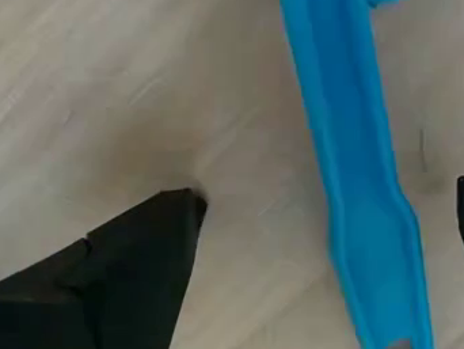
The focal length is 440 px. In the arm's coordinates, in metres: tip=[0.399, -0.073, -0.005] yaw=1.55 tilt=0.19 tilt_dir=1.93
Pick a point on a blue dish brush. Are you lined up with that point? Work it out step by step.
Blue dish brush: at (337, 126)
Where the gripper would land: (323, 193)
Gap right in the picture ≈ 0.000 m
Gap up in the picture ≈ 0.021 m
Picture right, in the arm's axes = (cos(yaw), sin(yaw)) = (cos(1.55), sin(1.55)) = (0.021, 1.000)
Picture up, in the arm's axes = (-sin(yaw), cos(yaw)) = (-1.000, 0.021)
Move = gap right × picture right + gap up × picture up = 0.000 × (0.021, 1.000) + 0.021 × (-1.000, 0.021) = (-0.021, 0.000) m
Goal = tip + move = (0.399, -0.073) + (-0.021, 0.000) = (0.378, -0.073) m
Length of the move = √((-0.021)² + 0.000²) = 0.021 m
Lined up (within 0.02 m)? 0.021 ≥ 0.02, so no
